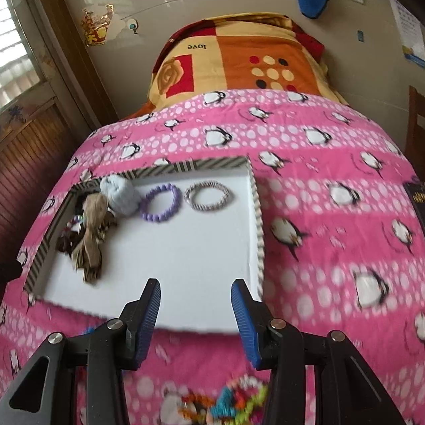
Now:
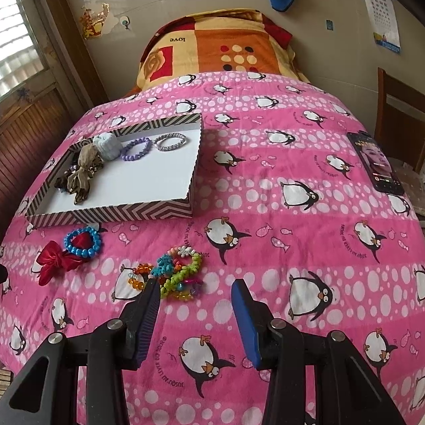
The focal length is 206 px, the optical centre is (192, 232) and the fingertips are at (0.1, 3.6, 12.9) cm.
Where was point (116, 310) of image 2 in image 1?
out of view
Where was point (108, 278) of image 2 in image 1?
[148, 401]
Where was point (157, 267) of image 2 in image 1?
[216, 405]
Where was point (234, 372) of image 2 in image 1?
out of view
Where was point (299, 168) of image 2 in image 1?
[369, 246]
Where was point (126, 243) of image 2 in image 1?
[167, 361]
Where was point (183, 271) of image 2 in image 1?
[248, 409]
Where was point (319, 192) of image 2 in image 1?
[389, 282]
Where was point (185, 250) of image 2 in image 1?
[248, 381]
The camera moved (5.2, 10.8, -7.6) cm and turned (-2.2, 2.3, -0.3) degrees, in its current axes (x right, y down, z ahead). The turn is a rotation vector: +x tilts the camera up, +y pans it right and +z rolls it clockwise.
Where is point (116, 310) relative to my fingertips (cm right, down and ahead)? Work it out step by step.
In image 1: out of view, so can't triangulate
Depth by eye ≈ 20.8 cm
Right of the camera ≈ -8.4 cm
Down from the camera ≈ 8.6 cm
Offset = (right, down, depth) - fingertips = (-8.4, 8.6, 20.8) - (0.1, 3.6, 12.9) = (-8.5, 5.0, 7.9) cm
Between the fingers? no
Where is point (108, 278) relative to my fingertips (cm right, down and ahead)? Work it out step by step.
In image 1: (148, 401)
Lens distortion: too large to triangulate
Depth by eye ≈ 23.3 cm
Right of the camera ≈ -10.3 cm
Down from the camera ≈ 5.6 cm
Offset = (right, down, depth) - fingertips = (-10.3, 5.6, 23.3) - (0.1, 3.6, 12.9) = (-10.4, 2.0, 10.4) cm
Between the fingers? no
